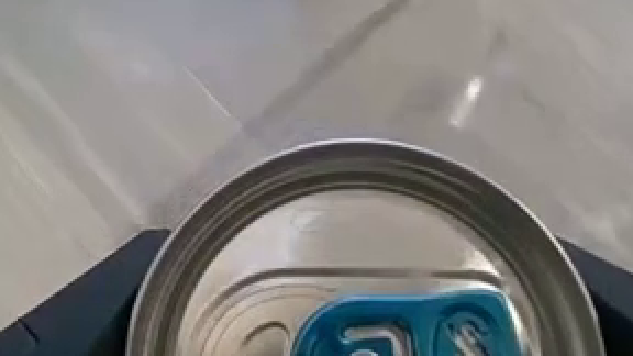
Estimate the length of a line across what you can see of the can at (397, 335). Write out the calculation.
Actual size ≈ 5.1 cm
Edge pixels: (127, 338), (598, 333)
Apparent size = √((598 − 127)² + (338 − 333)²) = 471 px
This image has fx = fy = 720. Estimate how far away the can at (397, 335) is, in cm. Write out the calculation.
Distance from the camera = focal length × actual size ÷ apparent size = 720 × 5.1 ÷ 471 = 7.8 cm
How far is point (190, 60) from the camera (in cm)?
30.0
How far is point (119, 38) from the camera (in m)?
0.31
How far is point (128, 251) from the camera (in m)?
0.10
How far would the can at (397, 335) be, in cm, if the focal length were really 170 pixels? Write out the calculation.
Distance from the camera = focal length × actual size ÷ apparent size = 170 × 5.1 ÷ 471 = 1.8 cm
